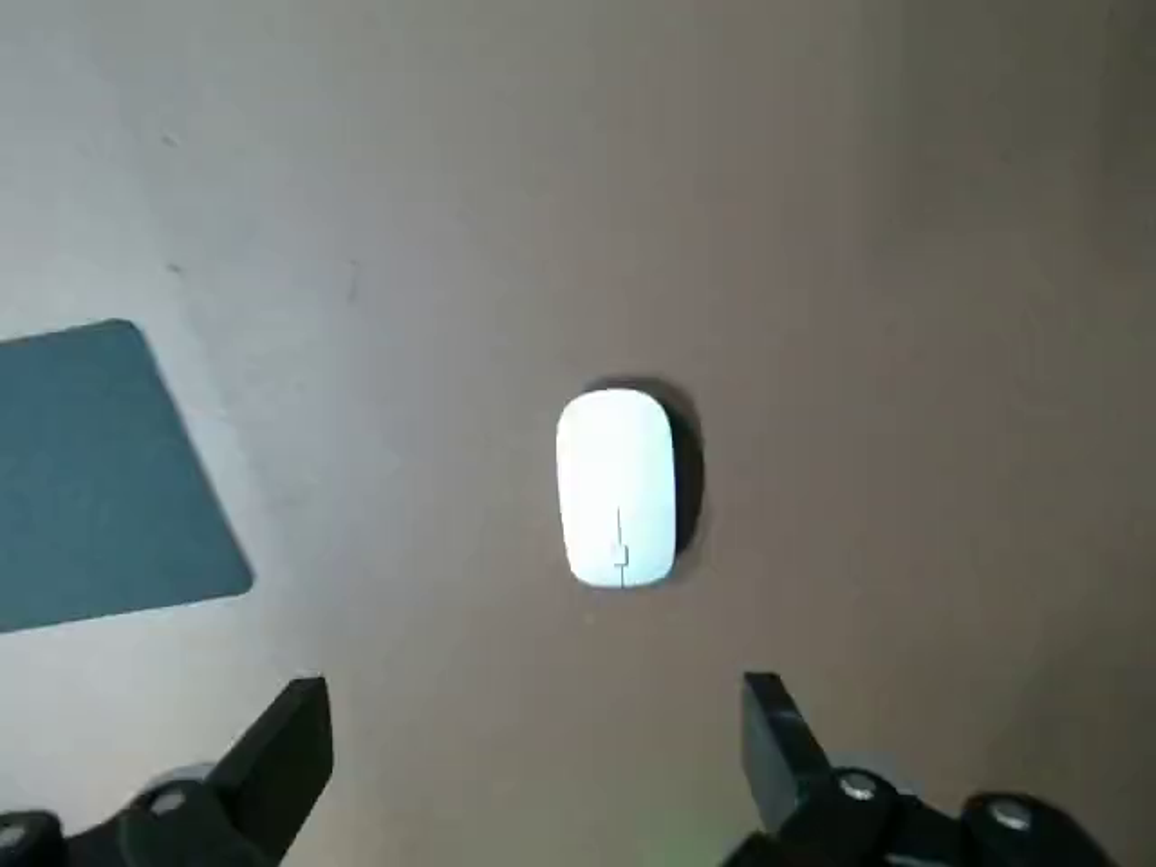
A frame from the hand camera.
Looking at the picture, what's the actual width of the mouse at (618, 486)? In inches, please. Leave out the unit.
2.4

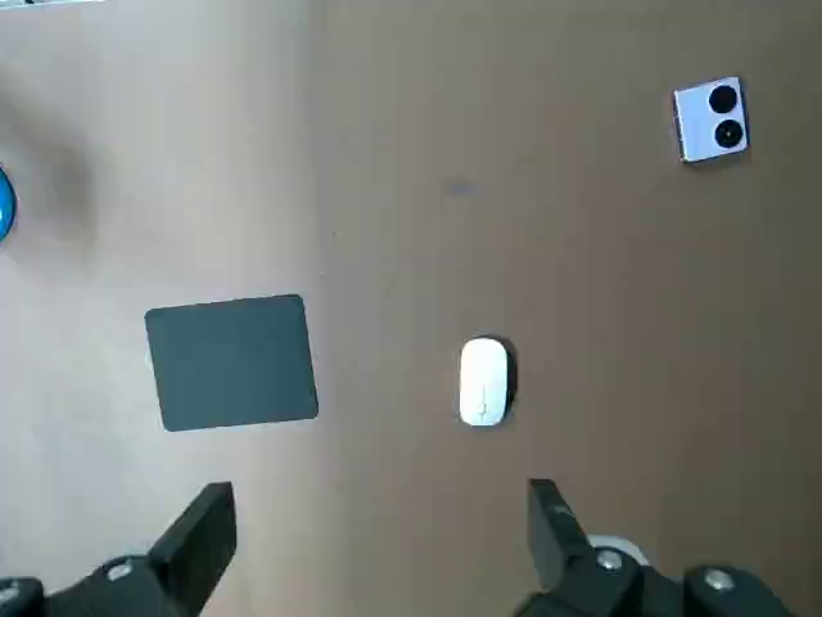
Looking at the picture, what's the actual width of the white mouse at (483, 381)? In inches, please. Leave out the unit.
2.3

